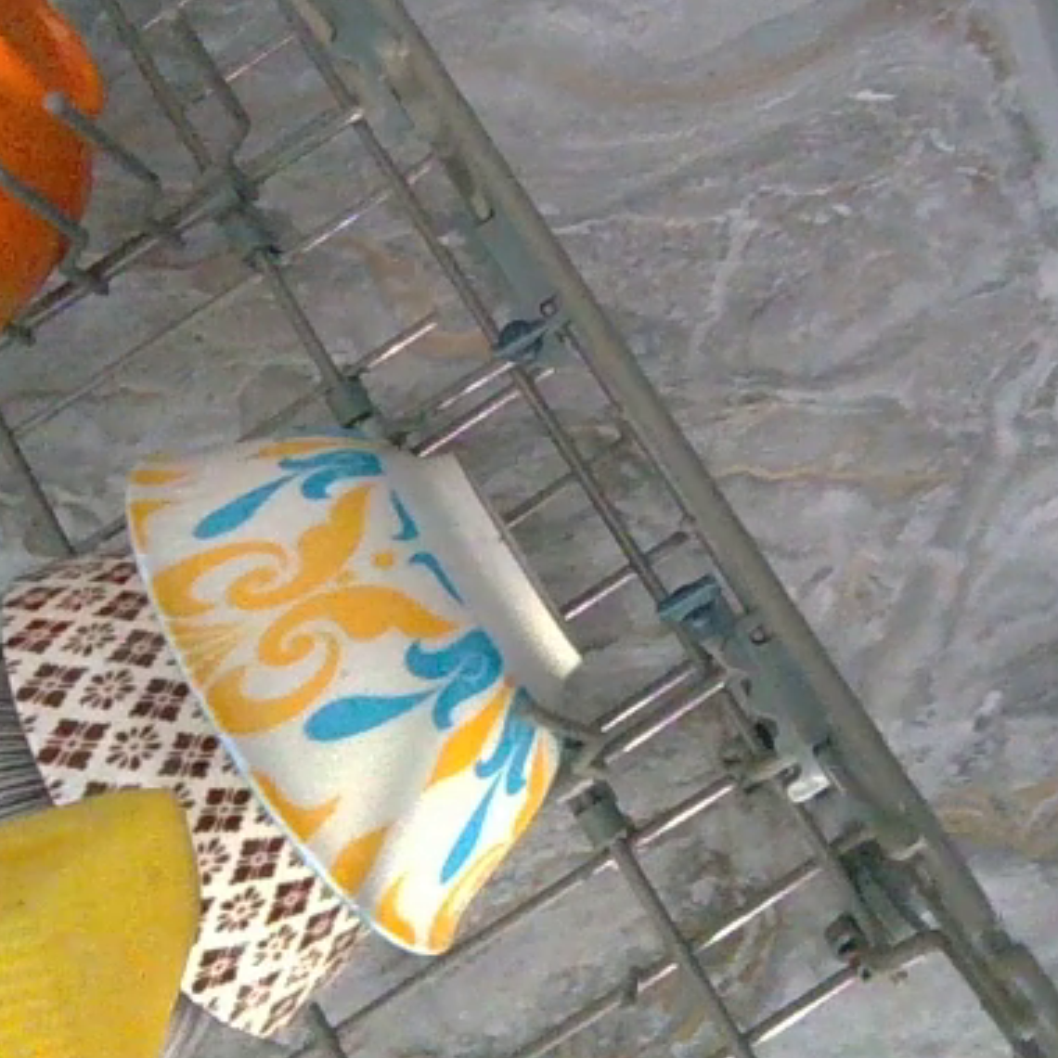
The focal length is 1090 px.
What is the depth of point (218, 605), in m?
0.178
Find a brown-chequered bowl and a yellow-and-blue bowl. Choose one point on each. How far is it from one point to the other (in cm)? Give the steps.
Brown-chequered bowl: pixel (118, 686), depth ≈ 18.1 cm
Yellow-and-blue bowl: pixel (352, 686), depth ≈ 17.9 cm
Offset across the image ≈ 4.0 cm
Depth offset = 18.1 - 17.9 = 0.2 cm
Total distance = √(offset across the image² + depth offset²) = √(4.0² + 0.2²) = 4.0 cm
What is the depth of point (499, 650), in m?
0.199
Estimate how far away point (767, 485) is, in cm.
32.1
